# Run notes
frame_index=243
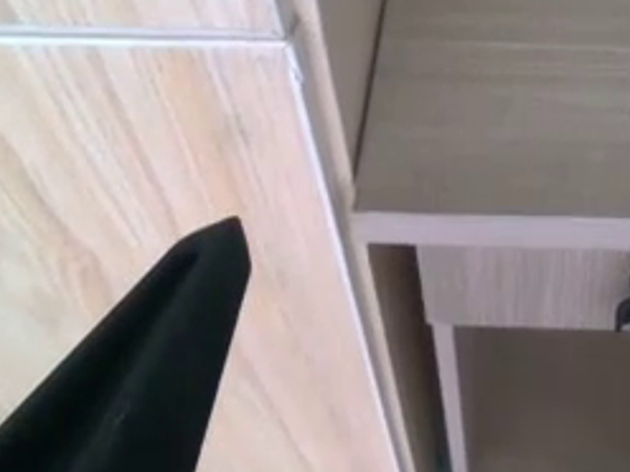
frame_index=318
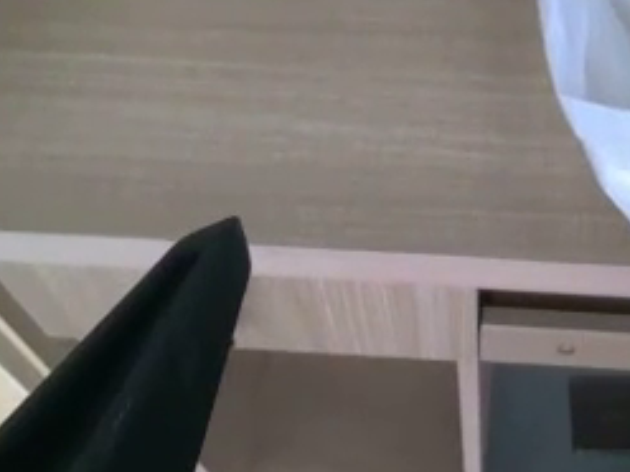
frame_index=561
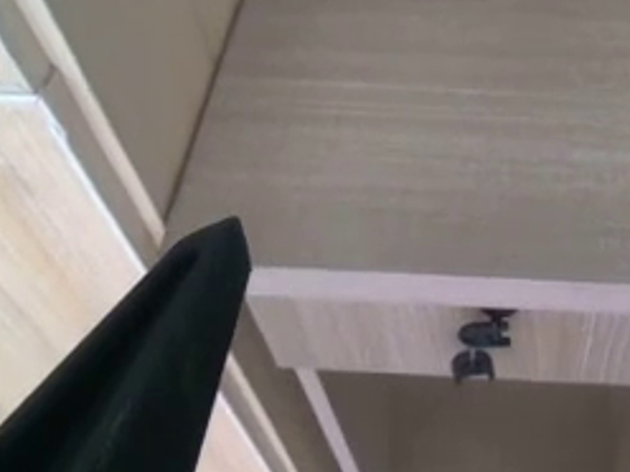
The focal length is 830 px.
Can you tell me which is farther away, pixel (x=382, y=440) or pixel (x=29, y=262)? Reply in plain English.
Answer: Between pixel (x=382, y=440) and pixel (x=29, y=262), the one lying at greater depth is pixel (x=382, y=440).
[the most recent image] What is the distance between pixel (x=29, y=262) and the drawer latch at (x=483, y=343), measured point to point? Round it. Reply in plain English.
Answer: The vector from pixel (x=29, y=262) to the drawer latch at (x=483, y=343) has a length of 24 cm.
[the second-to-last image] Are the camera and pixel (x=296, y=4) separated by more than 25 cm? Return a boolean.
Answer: true
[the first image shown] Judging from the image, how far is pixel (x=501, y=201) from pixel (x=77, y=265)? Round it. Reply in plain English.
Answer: From pixel (x=501, y=201) to pixel (x=77, y=265) it is 26 cm.
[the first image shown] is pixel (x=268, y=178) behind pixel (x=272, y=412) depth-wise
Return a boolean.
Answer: false
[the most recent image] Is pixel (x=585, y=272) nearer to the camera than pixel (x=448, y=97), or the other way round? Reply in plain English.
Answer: Between pixel (x=585, y=272) and pixel (x=448, y=97), the nearer to the camera turns out to be pixel (x=585, y=272).
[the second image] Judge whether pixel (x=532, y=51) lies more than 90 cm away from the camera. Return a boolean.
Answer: false
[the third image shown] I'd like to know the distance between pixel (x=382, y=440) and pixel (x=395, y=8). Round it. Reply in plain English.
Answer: A string stretched from pixel (x=382, y=440) to pixel (x=395, y=8) would measure 52 cm.
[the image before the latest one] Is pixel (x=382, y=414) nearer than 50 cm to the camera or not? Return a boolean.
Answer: false
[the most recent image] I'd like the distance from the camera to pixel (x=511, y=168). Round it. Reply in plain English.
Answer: Pixel (x=511, y=168) sits 44 cm from the camera.
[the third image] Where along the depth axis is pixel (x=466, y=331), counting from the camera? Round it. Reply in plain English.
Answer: Pixel (x=466, y=331) sits 44 cm from the camera.
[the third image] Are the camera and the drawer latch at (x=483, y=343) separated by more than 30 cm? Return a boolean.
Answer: true
